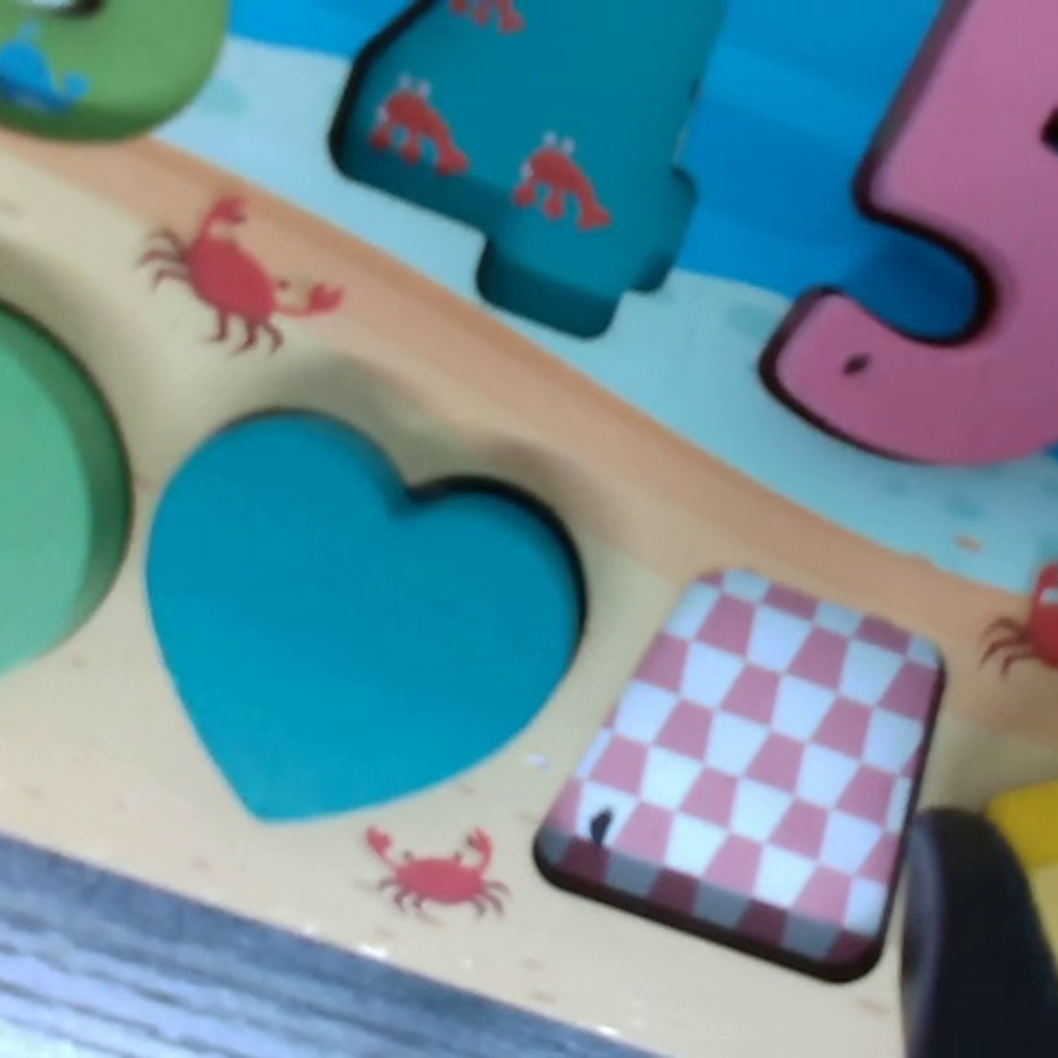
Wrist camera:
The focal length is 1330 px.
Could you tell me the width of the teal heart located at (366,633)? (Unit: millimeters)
Approx. 33 millimeters
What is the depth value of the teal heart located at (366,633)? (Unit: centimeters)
Approx. 11 centimeters
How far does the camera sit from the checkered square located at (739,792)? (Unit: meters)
Approx. 0.12 meters
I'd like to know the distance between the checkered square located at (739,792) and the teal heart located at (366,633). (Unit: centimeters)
Approx. 4 centimeters
